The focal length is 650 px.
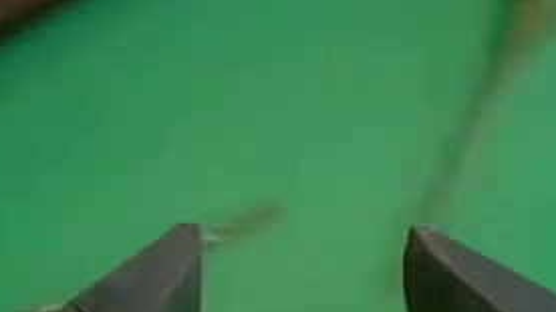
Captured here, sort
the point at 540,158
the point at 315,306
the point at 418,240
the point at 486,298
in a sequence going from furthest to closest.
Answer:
1. the point at 540,158
2. the point at 315,306
3. the point at 418,240
4. the point at 486,298

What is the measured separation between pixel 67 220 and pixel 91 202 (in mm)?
12

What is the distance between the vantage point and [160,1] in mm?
289

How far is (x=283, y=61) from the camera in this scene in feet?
0.94

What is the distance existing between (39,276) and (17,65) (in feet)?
0.30

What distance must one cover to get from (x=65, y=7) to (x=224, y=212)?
11.7 centimetres

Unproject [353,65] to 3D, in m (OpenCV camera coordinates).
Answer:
(0.033, -0.040, 0.291)

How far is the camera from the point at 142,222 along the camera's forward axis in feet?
0.83

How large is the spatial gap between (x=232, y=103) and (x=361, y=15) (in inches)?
2.97

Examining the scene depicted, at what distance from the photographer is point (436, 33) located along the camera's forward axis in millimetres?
303

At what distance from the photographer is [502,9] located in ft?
1.02

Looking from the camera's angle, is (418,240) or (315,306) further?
(315,306)

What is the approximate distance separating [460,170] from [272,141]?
0.260 feet

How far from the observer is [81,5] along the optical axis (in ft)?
0.93

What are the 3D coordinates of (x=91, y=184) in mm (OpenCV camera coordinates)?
(-74, 11, 255)

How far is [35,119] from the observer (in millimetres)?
261

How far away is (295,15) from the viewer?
296 mm

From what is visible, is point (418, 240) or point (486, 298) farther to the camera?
point (418, 240)

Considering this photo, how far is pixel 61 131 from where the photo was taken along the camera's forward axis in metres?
0.26

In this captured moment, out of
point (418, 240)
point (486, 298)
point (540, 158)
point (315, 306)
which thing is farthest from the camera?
point (540, 158)

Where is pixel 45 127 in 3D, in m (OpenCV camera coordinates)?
(-0.095, -0.012, 0.260)

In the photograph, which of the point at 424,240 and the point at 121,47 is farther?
the point at 121,47
